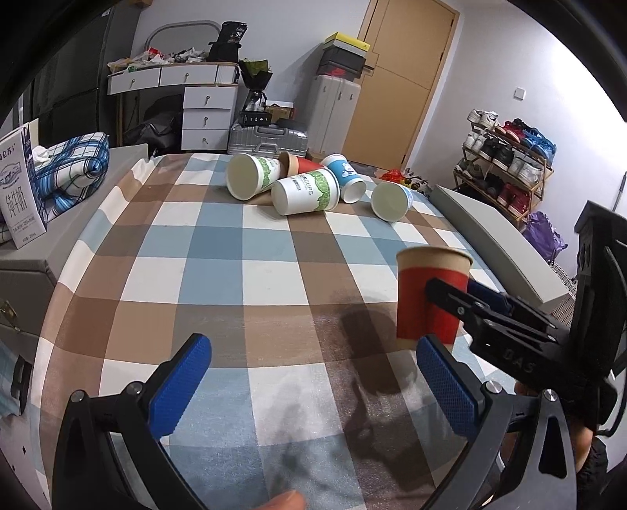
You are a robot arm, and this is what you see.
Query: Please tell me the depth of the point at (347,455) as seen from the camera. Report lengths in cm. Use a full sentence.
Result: The depth of the point at (347,455) is 13.6 cm.
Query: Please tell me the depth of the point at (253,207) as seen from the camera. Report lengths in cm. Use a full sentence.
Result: The depth of the point at (253,207) is 34.3 cm.
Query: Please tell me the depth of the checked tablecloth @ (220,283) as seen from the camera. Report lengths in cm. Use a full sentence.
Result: The depth of the checked tablecloth @ (220,283) is 22.6 cm.
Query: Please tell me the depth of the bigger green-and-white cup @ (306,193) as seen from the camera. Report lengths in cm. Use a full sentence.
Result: The depth of the bigger green-and-white cup @ (306,193) is 32.1 cm.
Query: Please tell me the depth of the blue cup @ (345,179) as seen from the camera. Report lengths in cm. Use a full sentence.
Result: The depth of the blue cup @ (345,179) is 40.3 cm.
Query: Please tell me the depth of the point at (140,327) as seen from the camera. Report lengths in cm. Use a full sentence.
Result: The depth of the point at (140,327) is 16.5 cm.
